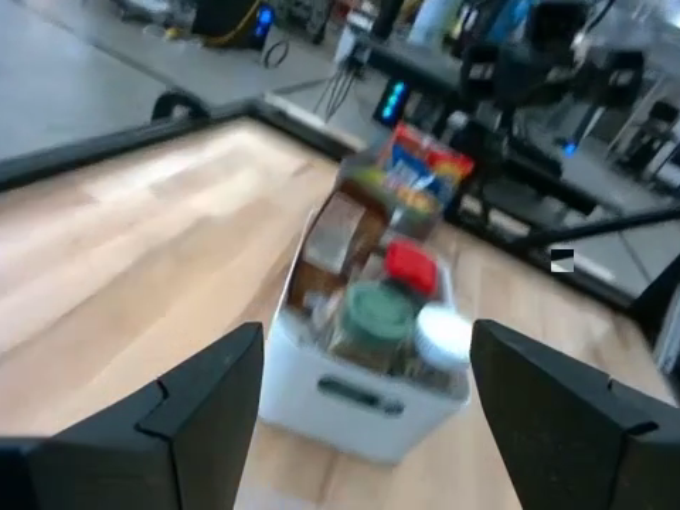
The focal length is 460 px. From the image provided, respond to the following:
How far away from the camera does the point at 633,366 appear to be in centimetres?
61.1

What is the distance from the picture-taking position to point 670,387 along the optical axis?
60.5 centimetres

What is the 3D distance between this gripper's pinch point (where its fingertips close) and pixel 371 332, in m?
0.15

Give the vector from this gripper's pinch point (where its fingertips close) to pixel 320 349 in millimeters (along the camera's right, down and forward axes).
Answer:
(-20, 40, 182)

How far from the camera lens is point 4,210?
0.37 m

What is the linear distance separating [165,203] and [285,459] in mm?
299

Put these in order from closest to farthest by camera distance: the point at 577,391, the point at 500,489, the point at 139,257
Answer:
the point at 577,391 → the point at 500,489 → the point at 139,257

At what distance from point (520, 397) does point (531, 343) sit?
12mm

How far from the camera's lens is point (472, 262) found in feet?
2.19

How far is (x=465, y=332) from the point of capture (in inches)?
11.53

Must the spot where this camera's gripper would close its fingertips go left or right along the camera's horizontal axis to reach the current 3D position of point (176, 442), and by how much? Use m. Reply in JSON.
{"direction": "left", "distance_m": 0.029}

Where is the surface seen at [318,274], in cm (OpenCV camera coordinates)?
(-1.9, 1.7, 39.6)

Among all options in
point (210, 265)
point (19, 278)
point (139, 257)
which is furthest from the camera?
point (210, 265)

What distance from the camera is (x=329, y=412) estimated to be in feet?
0.95

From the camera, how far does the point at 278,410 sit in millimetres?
295

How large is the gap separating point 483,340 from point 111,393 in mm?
263

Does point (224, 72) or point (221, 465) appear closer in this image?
point (221, 465)

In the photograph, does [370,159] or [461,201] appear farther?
[461,201]

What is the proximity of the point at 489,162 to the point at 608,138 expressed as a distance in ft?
12.17

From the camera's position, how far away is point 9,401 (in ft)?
0.83

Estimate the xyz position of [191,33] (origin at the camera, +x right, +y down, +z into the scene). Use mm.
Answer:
(-1469, -2197, 4507)

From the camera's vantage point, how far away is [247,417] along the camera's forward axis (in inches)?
3.51

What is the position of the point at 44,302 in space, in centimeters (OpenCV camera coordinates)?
(-20.9, 3.4, 31.6)

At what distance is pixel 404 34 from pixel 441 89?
50.6cm

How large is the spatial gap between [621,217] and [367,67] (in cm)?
78.8

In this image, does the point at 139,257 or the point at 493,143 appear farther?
the point at 493,143

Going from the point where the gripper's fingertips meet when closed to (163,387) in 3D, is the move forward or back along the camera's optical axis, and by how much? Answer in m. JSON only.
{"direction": "back", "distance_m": 0.038}
